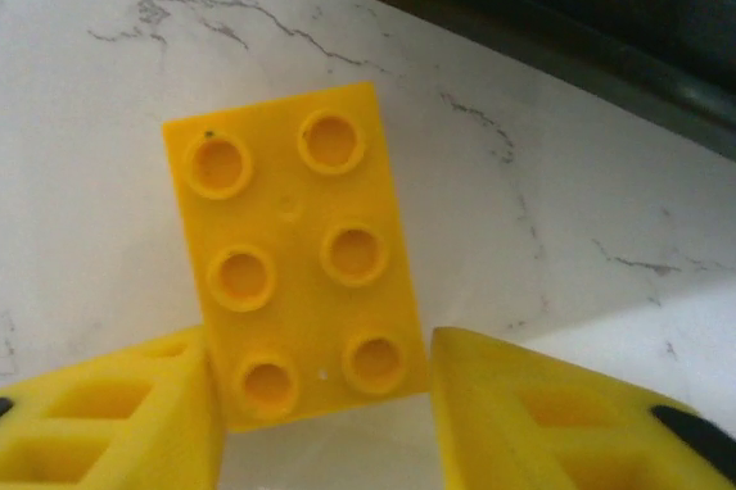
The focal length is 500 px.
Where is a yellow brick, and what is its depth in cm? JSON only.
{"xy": [285, 196], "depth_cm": 7.5}
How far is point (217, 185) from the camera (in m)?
0.075
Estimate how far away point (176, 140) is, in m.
0.074
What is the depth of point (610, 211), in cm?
9.5
